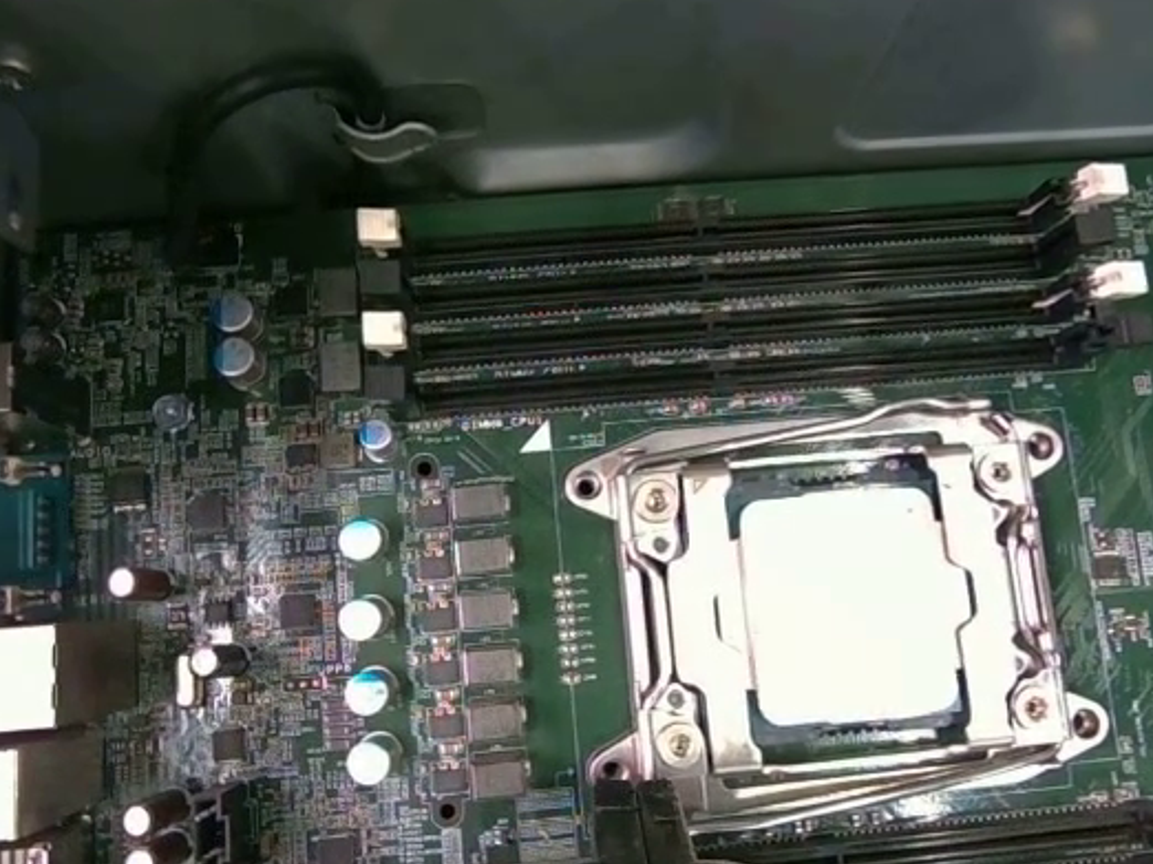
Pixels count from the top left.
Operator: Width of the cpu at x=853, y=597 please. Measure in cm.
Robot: Approx. 4.5 centimeters
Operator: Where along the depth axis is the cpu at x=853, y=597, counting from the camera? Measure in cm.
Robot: Approx. 16.7 centimeters
